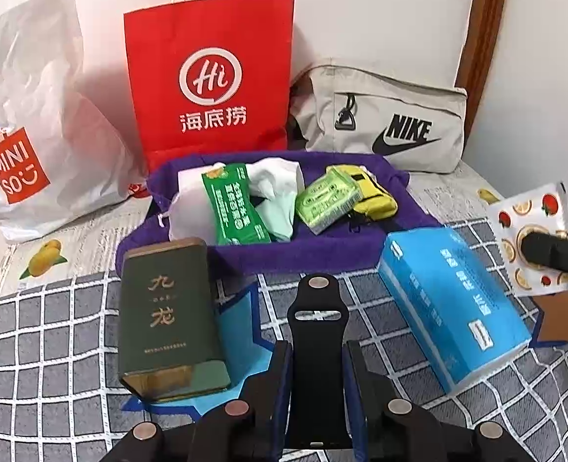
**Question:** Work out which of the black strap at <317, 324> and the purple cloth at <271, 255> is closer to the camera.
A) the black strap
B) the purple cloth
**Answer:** A) the black strap

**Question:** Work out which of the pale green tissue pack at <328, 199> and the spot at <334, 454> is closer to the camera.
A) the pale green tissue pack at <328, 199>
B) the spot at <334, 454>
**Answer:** B) the spot at <334, 454>

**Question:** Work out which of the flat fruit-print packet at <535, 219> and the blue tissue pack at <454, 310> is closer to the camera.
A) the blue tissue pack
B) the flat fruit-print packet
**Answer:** B) the flat fruit-print packet

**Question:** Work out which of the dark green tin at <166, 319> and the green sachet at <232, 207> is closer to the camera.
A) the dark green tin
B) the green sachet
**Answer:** A) the dark green tin

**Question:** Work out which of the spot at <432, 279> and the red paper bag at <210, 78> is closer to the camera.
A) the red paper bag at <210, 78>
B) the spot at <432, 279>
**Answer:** B) the spot at <432, 279>

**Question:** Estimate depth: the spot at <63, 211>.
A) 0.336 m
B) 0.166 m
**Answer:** A) 0.336 m

